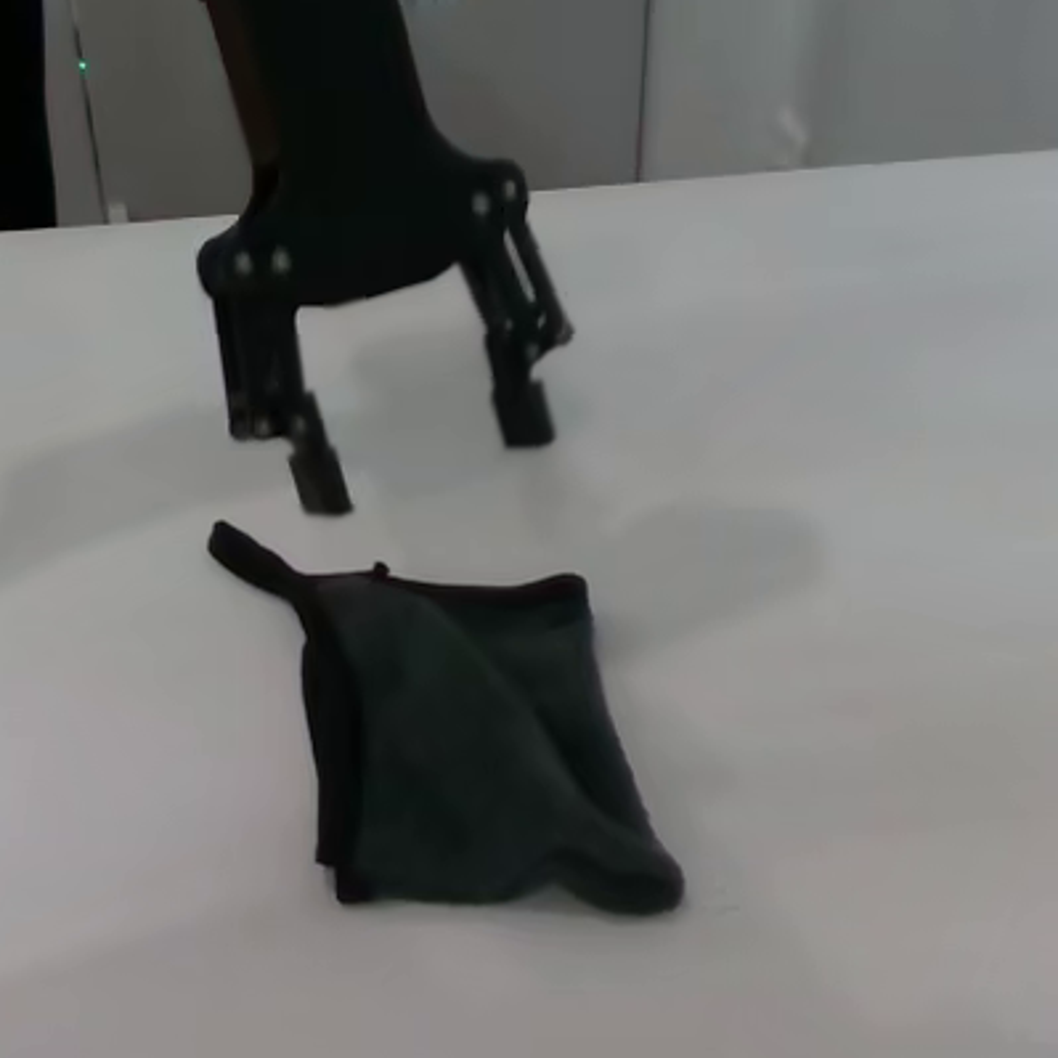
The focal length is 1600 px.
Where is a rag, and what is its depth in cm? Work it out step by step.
Location: (460, 741)
Opposite edges: (314, 759), (599, 665)
Span in the image = sqrt((599 - 314)^2 + (759 - 665)^2) = 300 px
Actual span: about 8.4 cm
Depth = focal length * actual span / span in the image = 1600 * 8.4 / 300 = 44.8 cm
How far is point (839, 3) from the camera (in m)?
1.410
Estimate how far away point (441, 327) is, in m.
0.640
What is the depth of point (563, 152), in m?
1.825
